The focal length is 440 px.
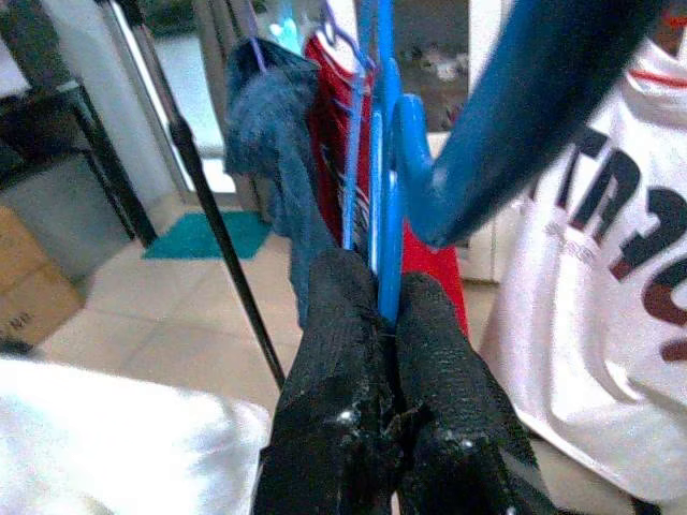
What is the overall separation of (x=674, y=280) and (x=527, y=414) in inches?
12.65

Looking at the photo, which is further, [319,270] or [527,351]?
[527,351]

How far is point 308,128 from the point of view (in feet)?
1.51

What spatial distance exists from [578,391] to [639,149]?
1.072ft

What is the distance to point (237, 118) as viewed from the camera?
0.44 m

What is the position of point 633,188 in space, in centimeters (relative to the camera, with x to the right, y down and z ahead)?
(29.8, -6.7, 44.1)

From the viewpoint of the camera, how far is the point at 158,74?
55.1 cm

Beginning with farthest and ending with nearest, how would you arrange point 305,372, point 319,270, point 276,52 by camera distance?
point 276,52 → point 319,270 → point 305,372

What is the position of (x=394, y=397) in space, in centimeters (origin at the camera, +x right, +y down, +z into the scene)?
(0.8, 2.2, 6.6)

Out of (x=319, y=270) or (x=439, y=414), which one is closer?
(x=439, y=414)

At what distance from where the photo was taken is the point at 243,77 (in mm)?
543

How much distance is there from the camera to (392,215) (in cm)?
8.0

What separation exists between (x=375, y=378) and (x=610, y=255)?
20.43 inches

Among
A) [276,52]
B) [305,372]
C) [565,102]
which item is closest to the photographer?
[565,102]

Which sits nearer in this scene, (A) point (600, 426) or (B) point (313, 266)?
(B) point (313, 266)

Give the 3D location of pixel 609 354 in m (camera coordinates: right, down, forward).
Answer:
(0.322, 0.122, 0.523)

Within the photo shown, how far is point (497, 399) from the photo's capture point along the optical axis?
6.1cm

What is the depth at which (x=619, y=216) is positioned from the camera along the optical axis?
46.3cm

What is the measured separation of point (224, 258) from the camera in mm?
725

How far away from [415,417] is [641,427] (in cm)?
61.8

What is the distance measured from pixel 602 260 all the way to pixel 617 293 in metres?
0.04

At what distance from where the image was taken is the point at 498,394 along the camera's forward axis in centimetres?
6.3

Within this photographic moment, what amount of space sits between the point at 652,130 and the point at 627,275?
0.505 ft
